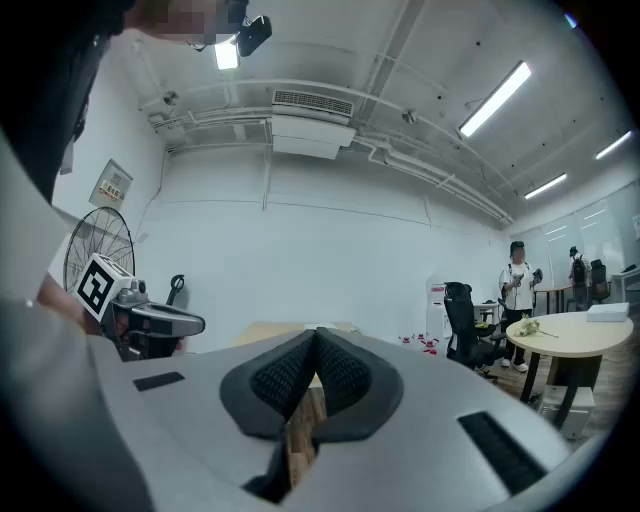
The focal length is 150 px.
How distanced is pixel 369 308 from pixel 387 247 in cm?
83.5

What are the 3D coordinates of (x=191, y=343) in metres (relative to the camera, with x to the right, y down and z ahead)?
(-1.434, 1.014, 1.249)

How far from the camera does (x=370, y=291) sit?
1.738 metres

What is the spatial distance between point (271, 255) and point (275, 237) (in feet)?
0.712

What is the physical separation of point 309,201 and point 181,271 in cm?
180.6

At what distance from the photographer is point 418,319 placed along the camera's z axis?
175.4 centimetres

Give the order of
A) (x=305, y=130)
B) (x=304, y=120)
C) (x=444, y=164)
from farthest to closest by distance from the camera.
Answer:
(x=444, y=164) → (x=305, y=130) → (x=304, y=120)

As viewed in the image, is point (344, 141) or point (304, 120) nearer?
point (304, 120)

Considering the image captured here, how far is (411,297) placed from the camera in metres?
1.813

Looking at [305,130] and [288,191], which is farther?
[288,191]

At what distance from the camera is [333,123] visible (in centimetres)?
142.8

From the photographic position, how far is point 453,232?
225.6 centimetres

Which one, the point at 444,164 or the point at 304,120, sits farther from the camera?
the point at 444,164

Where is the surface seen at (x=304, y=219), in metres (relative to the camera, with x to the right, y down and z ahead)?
(-0.178, -0.417, 1.818)

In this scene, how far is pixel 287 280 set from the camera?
5.281ft

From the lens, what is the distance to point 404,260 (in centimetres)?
192.4

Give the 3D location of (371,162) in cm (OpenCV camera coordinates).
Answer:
(89.5, -155.4, 227.8)

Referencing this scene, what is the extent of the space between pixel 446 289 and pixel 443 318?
0.632 meters

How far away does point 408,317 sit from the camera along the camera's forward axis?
1737mm

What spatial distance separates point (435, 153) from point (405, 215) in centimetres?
119.1

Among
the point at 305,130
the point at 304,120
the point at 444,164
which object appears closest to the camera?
the point at 304,120

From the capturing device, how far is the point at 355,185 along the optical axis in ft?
6.856

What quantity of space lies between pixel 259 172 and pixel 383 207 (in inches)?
72.27
